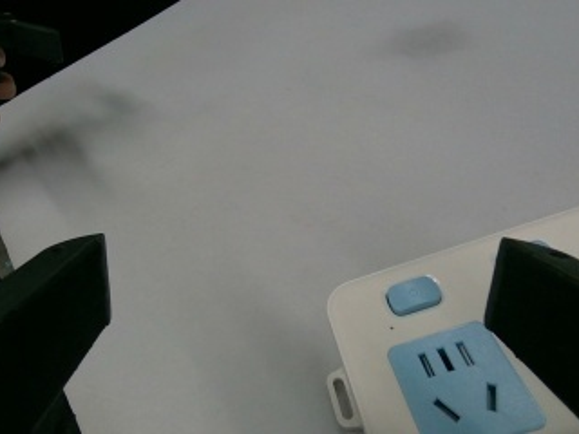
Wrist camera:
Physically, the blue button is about 0.7 inches in length.
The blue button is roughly 0.4 inches across.
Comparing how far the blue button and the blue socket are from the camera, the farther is the blue button.
